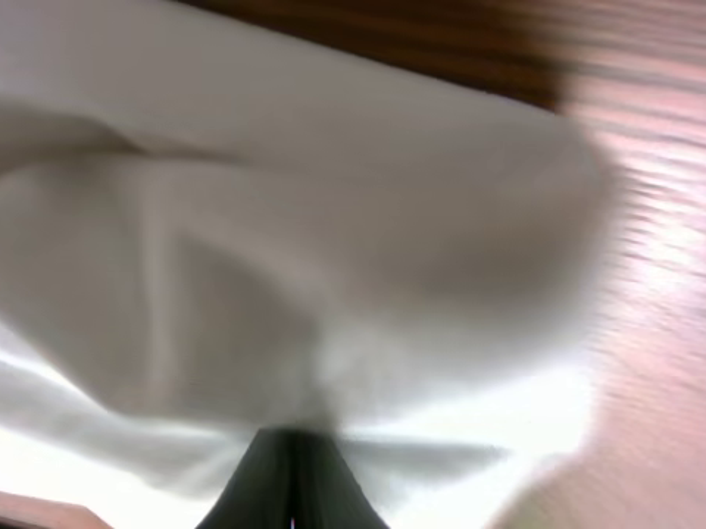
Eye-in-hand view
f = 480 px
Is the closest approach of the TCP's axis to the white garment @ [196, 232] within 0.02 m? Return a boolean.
false

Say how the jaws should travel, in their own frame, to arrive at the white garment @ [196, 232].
left: 0.016 m, up: 0.041 m, forward: 0.006 m

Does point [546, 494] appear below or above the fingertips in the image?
below

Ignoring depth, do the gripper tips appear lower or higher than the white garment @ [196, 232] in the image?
lower

